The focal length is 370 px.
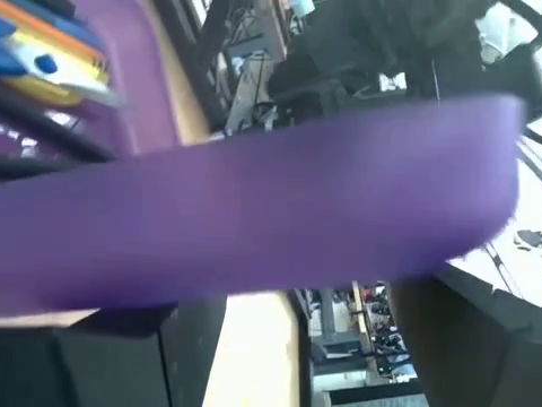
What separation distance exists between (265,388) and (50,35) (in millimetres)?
421

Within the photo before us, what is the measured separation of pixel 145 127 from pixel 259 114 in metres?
0.232

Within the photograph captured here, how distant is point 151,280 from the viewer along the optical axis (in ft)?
0.204

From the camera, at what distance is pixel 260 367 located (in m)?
0.446

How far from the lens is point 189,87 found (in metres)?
0.408

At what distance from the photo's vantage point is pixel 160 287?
0.208 ft

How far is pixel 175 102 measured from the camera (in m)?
0.366

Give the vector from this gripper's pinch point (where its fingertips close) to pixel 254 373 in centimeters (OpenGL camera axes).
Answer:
(-2.9, -17.7, -31.1)

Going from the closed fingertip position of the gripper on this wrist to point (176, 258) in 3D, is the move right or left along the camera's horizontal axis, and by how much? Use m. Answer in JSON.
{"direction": "left", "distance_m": 0.025}

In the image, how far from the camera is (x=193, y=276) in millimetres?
62

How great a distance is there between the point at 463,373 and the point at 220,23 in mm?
411

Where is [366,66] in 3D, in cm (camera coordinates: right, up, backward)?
(5.9, 8.5, -22.8)

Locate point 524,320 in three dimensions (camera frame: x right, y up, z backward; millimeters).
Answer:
(43, -20, -63)

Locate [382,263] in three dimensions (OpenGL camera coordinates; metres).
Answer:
(0.019, -0.010, -0.062)

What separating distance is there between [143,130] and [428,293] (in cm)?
25.2

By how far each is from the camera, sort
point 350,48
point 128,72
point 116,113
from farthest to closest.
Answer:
point 128,72 → point 116,113 → point 350,48

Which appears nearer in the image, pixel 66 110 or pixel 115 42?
pixel 66 110

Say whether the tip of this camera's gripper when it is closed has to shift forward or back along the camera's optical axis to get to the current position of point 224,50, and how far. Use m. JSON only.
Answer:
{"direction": "forward", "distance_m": 0.329}

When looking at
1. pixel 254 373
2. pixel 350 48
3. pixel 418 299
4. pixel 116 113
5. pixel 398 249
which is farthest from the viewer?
pixel 254 373

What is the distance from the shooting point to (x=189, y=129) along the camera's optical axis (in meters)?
0.387

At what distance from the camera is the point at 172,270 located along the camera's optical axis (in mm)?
61

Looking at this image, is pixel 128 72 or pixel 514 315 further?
pixel 128 72

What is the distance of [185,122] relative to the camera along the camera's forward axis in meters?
0.381

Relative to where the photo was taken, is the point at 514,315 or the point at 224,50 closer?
the point at 514,315

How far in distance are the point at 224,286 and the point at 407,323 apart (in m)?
0.050

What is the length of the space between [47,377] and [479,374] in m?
0.065

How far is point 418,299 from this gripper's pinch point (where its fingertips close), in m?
0.036
